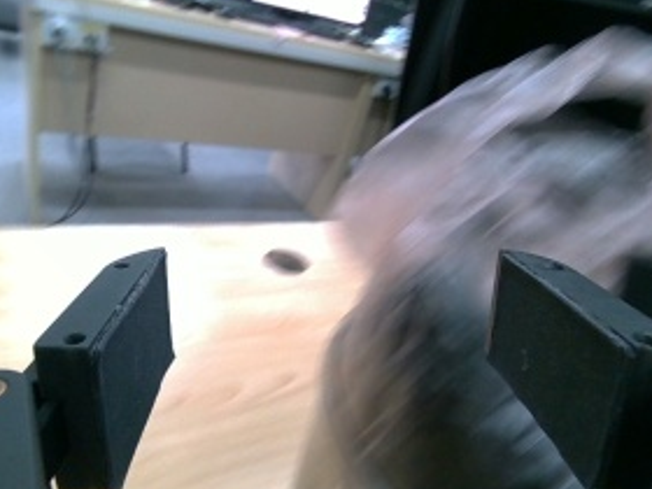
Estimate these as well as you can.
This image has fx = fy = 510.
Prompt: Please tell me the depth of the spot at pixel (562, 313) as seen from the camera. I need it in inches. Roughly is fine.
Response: 3

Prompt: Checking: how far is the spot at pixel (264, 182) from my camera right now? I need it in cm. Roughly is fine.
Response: 256

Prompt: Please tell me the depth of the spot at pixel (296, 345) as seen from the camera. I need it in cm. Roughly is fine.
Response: 45

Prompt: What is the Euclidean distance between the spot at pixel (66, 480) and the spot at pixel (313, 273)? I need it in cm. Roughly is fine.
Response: 50

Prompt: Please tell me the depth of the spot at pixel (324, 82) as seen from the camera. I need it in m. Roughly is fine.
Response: 1.87

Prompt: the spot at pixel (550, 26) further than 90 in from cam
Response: No

